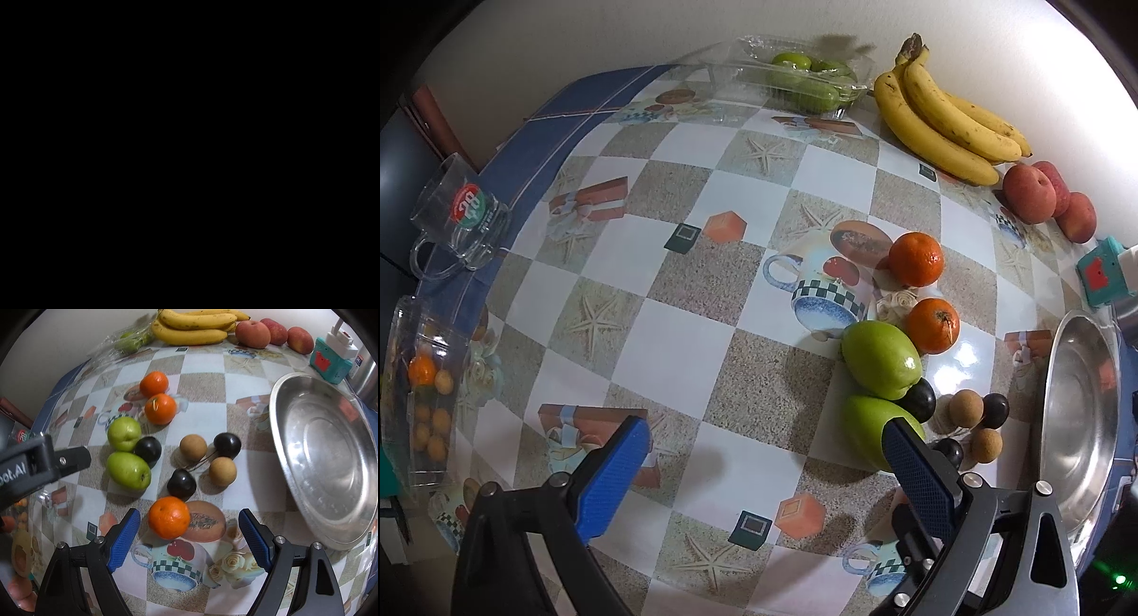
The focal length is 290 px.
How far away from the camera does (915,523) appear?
11.6 cm

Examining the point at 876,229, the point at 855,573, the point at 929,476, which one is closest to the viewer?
the point at 929,476

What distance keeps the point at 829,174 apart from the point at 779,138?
6.4 centimetres

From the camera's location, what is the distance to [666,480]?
156mm

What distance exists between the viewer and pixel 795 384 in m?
0.18

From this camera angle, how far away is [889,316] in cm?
18.9

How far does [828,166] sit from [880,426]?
0.699ft

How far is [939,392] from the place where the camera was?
17.6 cm

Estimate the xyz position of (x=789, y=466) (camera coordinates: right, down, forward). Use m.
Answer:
(0.015, 0.080, 0.162)

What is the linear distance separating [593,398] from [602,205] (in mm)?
164

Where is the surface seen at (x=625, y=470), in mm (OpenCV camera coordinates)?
(-48, 48, 86)

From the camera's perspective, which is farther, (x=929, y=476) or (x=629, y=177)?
(x=629, y=177)

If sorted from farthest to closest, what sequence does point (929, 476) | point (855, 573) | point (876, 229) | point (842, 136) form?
point (842, 136), point (876, 229), point (855, 573), point (929, 476)

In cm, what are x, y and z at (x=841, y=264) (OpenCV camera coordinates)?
(5.6, -4.9, 19.9)

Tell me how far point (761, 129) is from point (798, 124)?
1.60 inches

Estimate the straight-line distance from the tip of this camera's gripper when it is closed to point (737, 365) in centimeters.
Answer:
5.2

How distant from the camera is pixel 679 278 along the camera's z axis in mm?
193

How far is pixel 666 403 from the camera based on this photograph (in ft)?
0.56

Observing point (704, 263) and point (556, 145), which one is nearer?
point (704, 263)

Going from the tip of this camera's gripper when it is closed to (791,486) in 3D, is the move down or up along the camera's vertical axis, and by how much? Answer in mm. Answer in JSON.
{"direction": "down", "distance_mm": 57}

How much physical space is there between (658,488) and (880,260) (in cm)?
22.0

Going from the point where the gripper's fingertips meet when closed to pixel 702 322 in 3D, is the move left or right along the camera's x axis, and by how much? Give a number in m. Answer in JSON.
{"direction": "left", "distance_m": 0.039}

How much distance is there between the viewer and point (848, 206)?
0.696 feet

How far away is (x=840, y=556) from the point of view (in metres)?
0.14

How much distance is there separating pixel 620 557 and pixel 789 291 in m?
0.22

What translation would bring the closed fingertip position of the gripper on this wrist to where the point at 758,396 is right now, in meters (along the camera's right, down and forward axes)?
(-0.003, 0.003, 0.043)

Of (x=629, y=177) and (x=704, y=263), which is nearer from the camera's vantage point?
(x=704, y=263)
